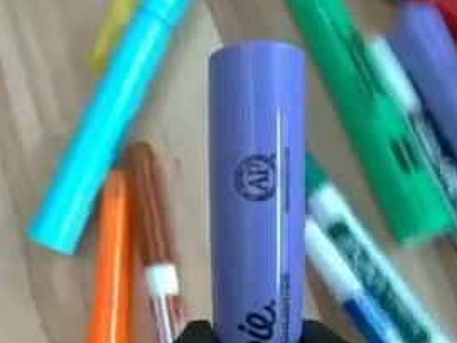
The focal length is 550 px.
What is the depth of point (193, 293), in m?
0.196
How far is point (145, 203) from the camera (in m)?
0.197
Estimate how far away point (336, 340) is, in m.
0.094
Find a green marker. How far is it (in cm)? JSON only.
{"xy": [405, 188], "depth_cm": 17.6}
